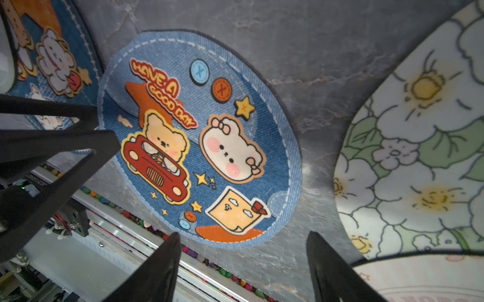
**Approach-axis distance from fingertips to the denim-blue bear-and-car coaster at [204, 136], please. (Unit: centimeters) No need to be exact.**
5 centimeters from the fingertips.

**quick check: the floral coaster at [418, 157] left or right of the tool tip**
Right, as far as I can tell.

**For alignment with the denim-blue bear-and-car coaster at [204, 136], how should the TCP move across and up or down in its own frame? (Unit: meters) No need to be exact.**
Move the gripper 0.03 meters to the left and 0.04 meters up.

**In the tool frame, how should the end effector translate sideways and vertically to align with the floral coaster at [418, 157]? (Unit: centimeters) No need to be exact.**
In the gripper's own frame, pointing the fingers straight at the floral coaster at [418, 157] calls for a shift of 9 centimeters to the right and 5 centimeters up.

